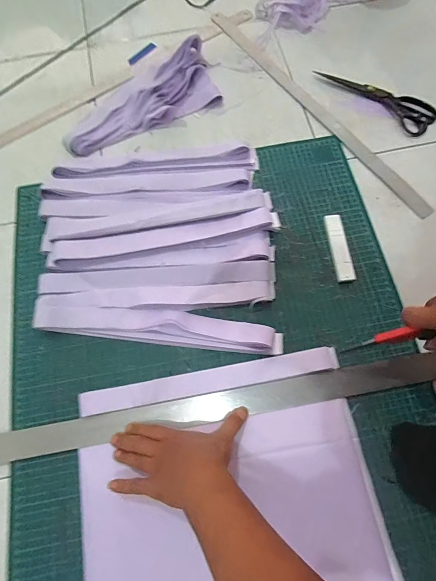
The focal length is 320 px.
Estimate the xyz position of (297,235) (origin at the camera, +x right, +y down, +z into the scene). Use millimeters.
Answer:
(134, -92, 545)

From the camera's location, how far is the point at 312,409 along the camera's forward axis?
45.8cm

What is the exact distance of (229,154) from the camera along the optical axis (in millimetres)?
583

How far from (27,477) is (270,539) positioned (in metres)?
0.35

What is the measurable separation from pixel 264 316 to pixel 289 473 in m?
0.21

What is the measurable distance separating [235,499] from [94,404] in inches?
9.84

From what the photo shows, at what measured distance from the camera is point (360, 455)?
1.430 feet

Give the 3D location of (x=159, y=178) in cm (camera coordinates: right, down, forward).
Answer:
(-10.3, -19.8, 57.0)

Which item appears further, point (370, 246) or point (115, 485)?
point (370, 246)

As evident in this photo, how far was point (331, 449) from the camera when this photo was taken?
17.24 inches

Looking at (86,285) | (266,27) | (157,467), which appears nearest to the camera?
(157,467)

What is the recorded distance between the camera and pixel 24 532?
0.42 m

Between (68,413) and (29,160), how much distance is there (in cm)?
45.9

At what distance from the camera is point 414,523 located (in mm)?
416

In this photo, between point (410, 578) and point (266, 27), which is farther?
point (266, 27)

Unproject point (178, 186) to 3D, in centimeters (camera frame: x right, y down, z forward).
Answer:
(-6.9, -18.2, 56.6)

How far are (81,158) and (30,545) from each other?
594mm

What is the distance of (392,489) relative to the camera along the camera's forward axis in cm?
42.9

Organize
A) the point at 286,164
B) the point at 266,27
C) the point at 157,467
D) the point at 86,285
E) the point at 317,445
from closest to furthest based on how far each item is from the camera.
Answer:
the point at 157,467 → the point at 317,445 → the point at 86,285 → the point at 286,164 → the point at 266,27

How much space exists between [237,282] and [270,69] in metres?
0.47

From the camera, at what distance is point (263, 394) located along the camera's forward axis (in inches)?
18.35

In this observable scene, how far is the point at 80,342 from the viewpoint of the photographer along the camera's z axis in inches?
19.52

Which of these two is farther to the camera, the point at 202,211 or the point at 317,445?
the point at 202,211
